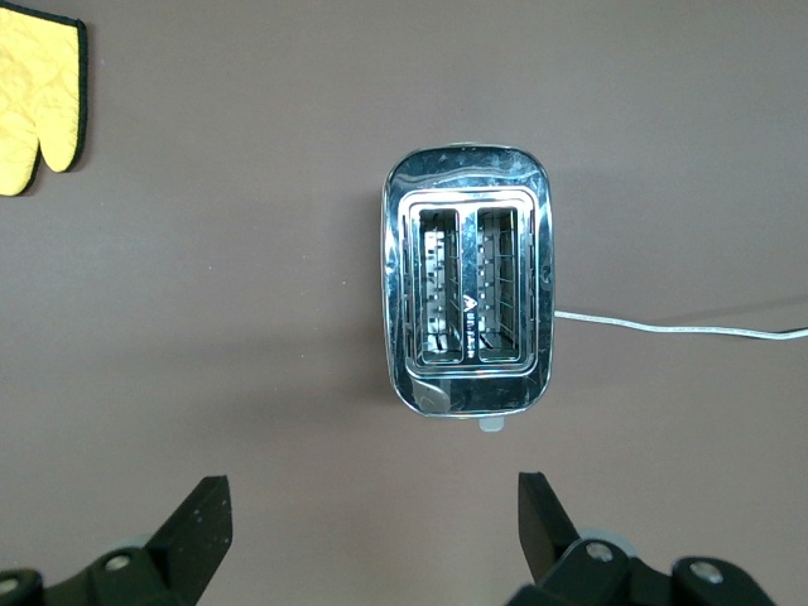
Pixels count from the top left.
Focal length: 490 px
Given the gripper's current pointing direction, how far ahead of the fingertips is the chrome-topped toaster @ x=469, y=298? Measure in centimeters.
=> ~29.1 centimeters
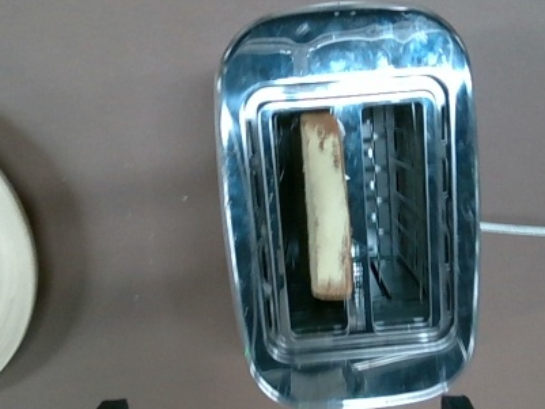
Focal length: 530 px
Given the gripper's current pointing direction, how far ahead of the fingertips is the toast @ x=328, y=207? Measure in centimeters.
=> ~12.4 centimeters
